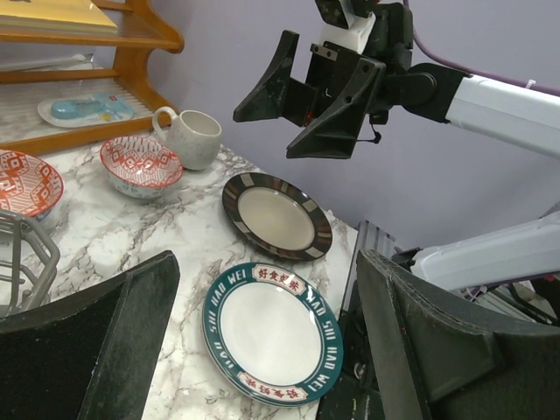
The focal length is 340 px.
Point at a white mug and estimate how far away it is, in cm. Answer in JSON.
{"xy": [192, 137], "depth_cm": 58.7}
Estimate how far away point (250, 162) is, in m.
0.81
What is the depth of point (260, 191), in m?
0.68
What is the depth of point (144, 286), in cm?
11.2
